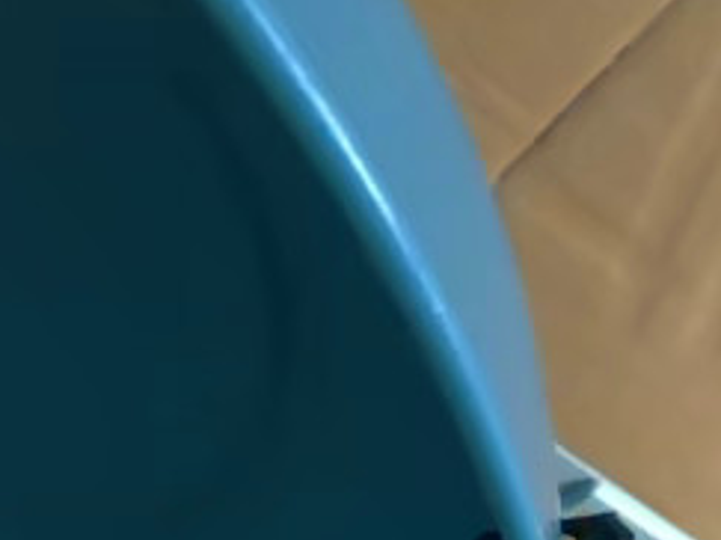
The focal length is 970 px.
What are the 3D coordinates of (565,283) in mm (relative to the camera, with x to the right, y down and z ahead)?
(75, 5, 345)

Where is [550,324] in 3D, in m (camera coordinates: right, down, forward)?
(0.072, 0.021, 0.357)

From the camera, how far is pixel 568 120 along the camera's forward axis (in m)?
0.31

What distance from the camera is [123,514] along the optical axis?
6.16 inches

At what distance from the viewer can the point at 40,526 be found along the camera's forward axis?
162mm

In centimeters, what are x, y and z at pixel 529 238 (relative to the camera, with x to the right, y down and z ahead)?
(6.1, -1.1, 33.8)

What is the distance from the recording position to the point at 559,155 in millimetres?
316

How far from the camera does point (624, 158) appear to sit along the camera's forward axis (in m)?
0.31

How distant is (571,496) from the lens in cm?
34.0

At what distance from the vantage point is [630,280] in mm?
338

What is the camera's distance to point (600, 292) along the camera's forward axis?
344mm

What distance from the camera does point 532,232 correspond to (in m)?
0.34
